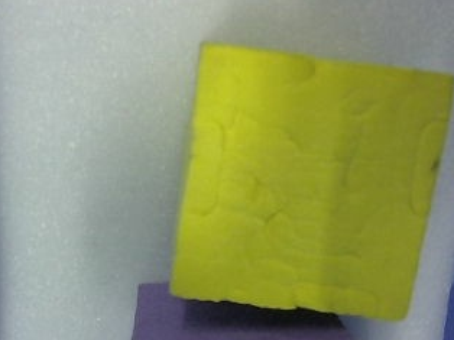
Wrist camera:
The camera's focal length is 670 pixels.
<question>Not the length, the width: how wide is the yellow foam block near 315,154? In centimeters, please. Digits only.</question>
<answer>5.8</answer>
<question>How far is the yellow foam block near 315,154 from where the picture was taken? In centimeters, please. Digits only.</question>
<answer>15.6</answer>
